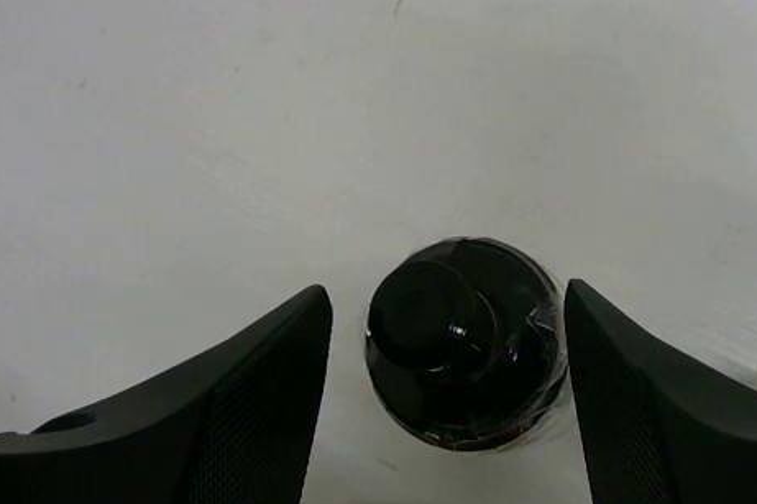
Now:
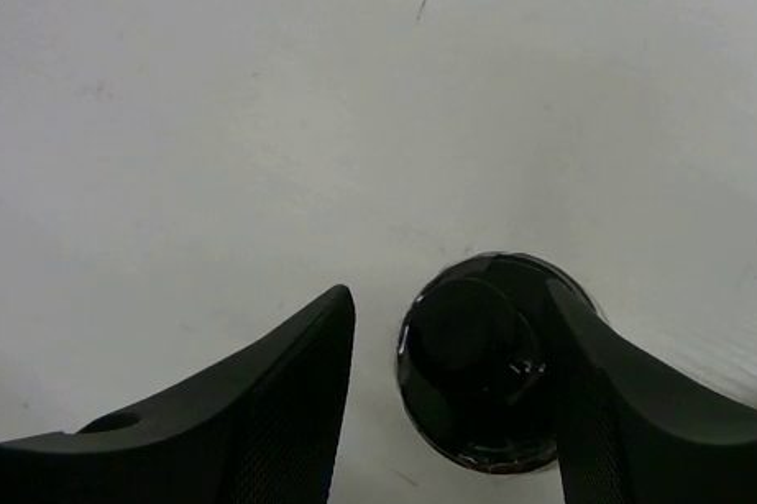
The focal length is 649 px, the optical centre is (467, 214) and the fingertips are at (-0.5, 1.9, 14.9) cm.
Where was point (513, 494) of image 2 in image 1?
[487, 473]
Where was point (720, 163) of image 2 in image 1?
[689, 152]
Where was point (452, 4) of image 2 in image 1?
out of view
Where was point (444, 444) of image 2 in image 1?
[412, 423]
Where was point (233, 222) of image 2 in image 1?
[218, 218]
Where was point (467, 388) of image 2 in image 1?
[427, 366]
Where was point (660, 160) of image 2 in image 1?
[631, 150]
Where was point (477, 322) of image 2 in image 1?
[434, 302]
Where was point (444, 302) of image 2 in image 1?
[403, 283]
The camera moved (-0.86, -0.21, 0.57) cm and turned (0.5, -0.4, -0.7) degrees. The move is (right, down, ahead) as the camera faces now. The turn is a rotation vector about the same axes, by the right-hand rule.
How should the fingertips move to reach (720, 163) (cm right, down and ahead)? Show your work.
Match in image 1: (689, 152)
Lens distortion: small
Corrected for the turn = (689, 152) rotated by (-0.5, 0.4, 0.7) degrees = (695, 160)
Disparity in x = 695 - 720 = -25 px
Pixels from centre = 695 - 467 = 228 px
Depth = (focal length * move right - pixels from centre * move ahead) / disparity = (649 * (-0.86) - 228 * 0.57) / (-25) = (-558.14 - 129.96) / (-25) = -688.1 / (-25) = 27.5 cm
Right of the camera = (x - centre x) * depth / focal length = (720 - 467) * 27.5 / 649 = 10.7 cm
Down from the camera = (y - centre y) * depth / focal length = (163 - 214) * 27.5 / 649 = -2.2 cm
Offset = (right, down, depth) - fingertips = (10.7, -2.2, 27.5) - (-0.5, 1.9, 14.9) = (11.2, -4.1, 12.6) cm
Between the fingers? no
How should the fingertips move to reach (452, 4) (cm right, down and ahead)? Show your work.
Match in image 1: out of view, so can't triangulate
Estimated depth ~ 33.5 cm
Right of the camera = (x - centre x) * depth / focal length = (452 - 467) * 33.5 / 649 = -0.8 cm
Down from the camera = (y - centre y) * depth / focal length = (4 - 214) * 33.5 / 649 = -10.8 cm
Offset = (right, down, depth) - fingertips = (-0.8, -10.8, 33.5) - (-0.5, 1.9, 14.9) = (-0.3, -12.7, 18.6) cm
Between the fingers? no
